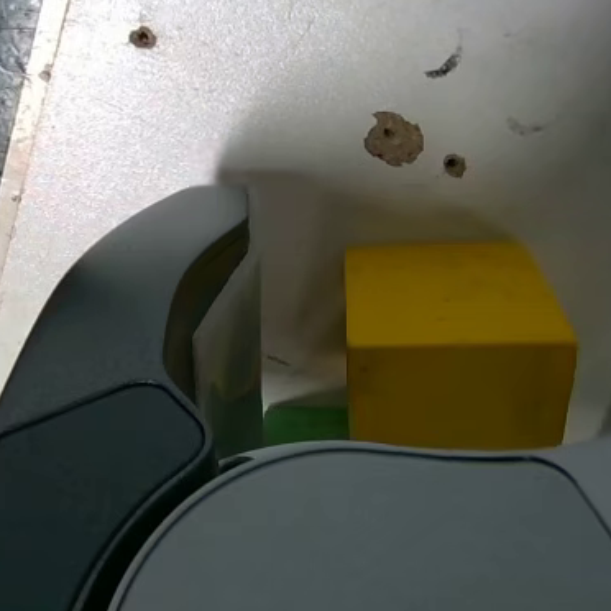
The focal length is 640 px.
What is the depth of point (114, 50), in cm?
13.1
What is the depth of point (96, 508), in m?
0.064
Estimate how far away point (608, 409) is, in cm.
15.9
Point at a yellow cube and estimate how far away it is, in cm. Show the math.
Pixel: (459, 345)
Edge pixels: (347, 345), (577, 345)
Size in pixels = 577 - 347 = 230 px
Actual size ≈ 3.9 cm
Depth = focal length · actual size / size in pixels = 640 · 3.9 / 230 = 10.9 cm
